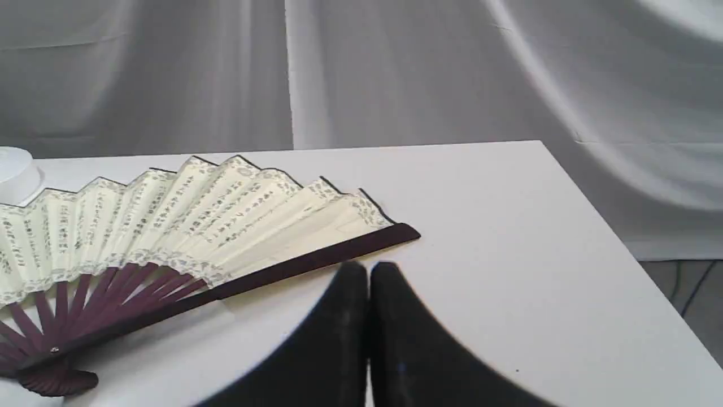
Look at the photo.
How far does the point at x=630, y=164 lie from the point of view of this shot? Answer in a sentence.
Answer: The point at x=630, y=164 appears at a camera distance of 143.9 cm.
Guess how far the point at x=506, y=384 is from the lens. Answer in a sentence.
Answer: Seen from the camera, the point at x=506, y=384 lies at a depth of 6.7 cm.
whats closer to the camera the point at x=431, y=169 or the fan at x=170, y=226
Answer in a sentence.
Answer: Between the point at x=431, y=169 and the fan at x=170, y=226, the one closer to the camera is the fan at x=170, y=226.
Estimate, in the real 3D scene, the distance from the point at x=506, y=384 to the point at x=245, y=323. Answer in a sentence.
Answer: The actual distance between the point at x=506, y=384 and the point at x=245, y=323 is close to 36.4 cm.
